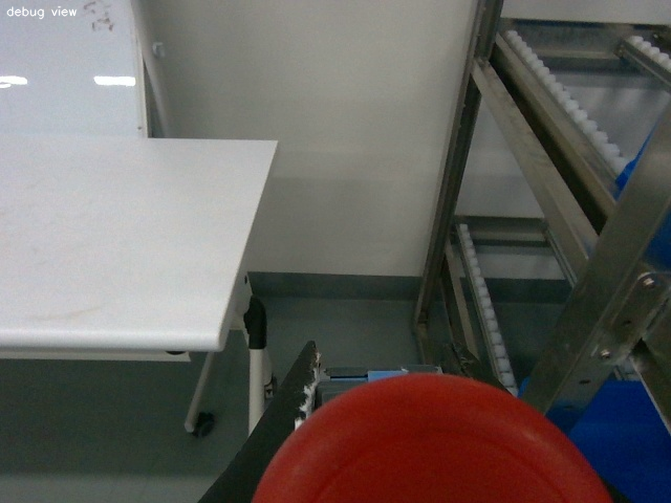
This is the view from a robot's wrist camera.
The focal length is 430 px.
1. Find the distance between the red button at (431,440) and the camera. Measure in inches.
Depth: 2.5 inches.
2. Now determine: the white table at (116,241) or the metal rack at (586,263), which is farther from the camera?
The white table is the farther one.
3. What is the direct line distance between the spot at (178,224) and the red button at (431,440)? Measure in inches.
I'd say 22.2 inches.
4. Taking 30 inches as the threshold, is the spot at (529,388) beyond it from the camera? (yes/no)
no
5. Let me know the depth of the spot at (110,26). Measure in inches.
29.8 inches or so.
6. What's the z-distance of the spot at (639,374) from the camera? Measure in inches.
It's about 15.9 inches away.
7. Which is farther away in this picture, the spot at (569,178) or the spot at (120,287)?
The spot at (569,178) is further.
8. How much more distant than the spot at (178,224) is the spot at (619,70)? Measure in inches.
19.1 inches, approximately.
